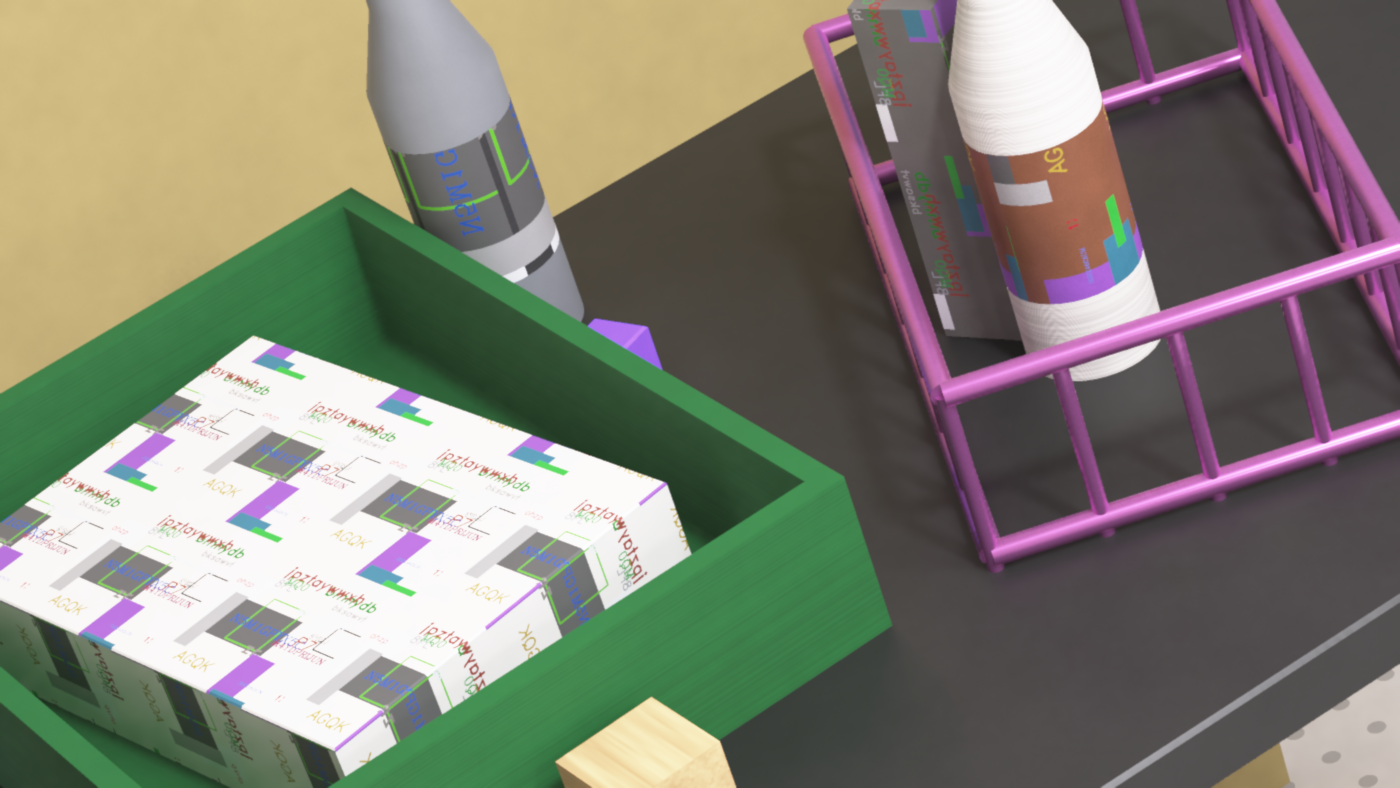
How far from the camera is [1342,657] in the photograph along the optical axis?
1781mm

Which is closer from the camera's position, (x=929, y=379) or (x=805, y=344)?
(x=929, y=379)

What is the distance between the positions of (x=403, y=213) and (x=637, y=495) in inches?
27.00

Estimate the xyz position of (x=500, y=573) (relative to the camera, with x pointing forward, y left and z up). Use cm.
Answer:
(186.6, 8.0, -7.2)

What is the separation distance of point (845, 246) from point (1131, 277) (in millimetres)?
199

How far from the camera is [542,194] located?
2.10 metres

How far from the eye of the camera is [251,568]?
192.1cm

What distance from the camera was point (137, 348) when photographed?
6.847 feet

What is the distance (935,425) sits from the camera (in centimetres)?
195.7

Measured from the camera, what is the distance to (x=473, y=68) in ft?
6.71

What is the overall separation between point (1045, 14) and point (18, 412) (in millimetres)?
502

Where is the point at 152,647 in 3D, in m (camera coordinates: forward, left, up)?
(1.893, 0.223, -0.103)

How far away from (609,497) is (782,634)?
103 millimetres

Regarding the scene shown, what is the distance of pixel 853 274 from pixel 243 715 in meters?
0.40

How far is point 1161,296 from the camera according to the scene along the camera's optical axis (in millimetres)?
2008

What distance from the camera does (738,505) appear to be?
190.3 cm

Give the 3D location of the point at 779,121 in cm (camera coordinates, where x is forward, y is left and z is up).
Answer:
(223.0, -3.8, 13.1)

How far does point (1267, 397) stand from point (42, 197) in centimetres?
77.2

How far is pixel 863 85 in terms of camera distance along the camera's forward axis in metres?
2.24

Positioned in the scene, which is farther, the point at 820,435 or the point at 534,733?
the point at 820,435
